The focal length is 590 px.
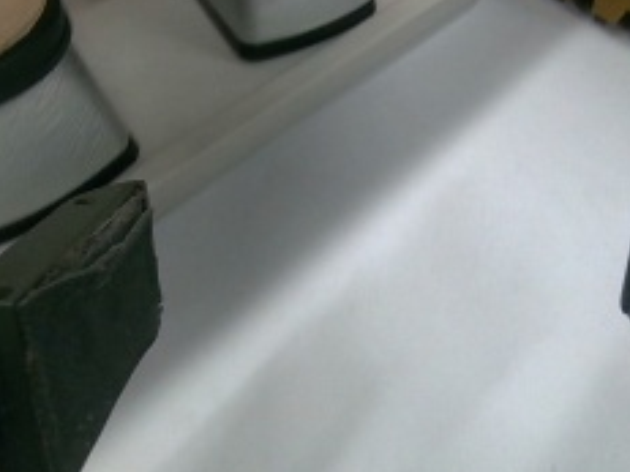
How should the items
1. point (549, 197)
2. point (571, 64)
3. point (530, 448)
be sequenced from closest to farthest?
point (530, 448)
point (549, 197)
point (571, 64)

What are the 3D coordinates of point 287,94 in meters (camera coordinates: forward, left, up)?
(0.182, 0.008, 0.043)

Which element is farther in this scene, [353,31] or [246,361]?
[353,31]

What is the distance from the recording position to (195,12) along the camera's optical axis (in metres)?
0.203

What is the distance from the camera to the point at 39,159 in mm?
147

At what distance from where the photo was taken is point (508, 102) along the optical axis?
0.636 feet

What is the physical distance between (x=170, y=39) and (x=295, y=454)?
0.446ft

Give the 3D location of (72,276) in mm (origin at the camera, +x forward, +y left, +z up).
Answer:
(73, 29, -5)

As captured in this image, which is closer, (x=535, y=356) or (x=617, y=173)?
(x=535, y=356)

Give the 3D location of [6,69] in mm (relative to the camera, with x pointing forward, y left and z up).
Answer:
(123, 62, 34)

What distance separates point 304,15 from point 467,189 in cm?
7.3

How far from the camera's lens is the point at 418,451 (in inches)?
5.52

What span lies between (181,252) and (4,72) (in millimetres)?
63

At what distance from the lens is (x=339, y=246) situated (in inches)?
6.58

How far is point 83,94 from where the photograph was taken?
148mm

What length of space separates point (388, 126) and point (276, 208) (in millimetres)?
46

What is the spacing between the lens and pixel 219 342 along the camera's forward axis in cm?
15.4

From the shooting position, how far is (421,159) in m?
0.182

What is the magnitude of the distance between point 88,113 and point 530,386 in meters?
0.131

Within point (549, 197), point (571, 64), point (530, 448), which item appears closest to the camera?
point (530, 448)

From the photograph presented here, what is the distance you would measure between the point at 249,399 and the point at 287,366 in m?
0.012

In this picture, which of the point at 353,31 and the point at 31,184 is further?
the point at 353,31

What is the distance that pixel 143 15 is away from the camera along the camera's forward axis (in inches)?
8.01
